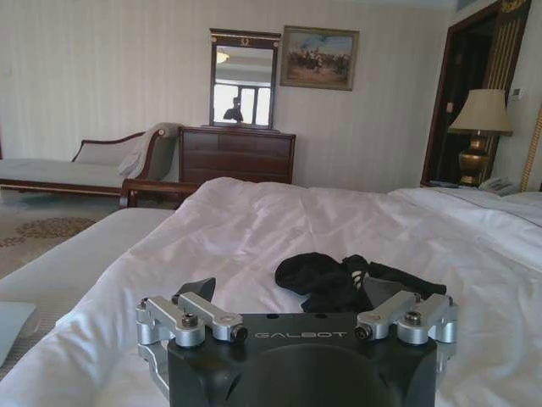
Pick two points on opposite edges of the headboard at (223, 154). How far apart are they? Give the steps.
Physical size ≈ 114.1 cm
Opposite edges: (179, 154), (293, 155)
Size in pixels = √((293 − 179)² + (155 − 154)²) = 114 px
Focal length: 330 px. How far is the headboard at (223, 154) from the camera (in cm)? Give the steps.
Distance from the camera = focal length × physical size / size in pixels = 330 × 114.1 / 114 = 330.3 cm
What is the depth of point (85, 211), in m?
3.209
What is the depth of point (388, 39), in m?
3.558
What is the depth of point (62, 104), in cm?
365.0
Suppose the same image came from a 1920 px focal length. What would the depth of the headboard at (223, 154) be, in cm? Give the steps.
Distance from the camera = focal length × physical size / size in pixels = 1920 × 114.1 / 114 = 1921.7 cm
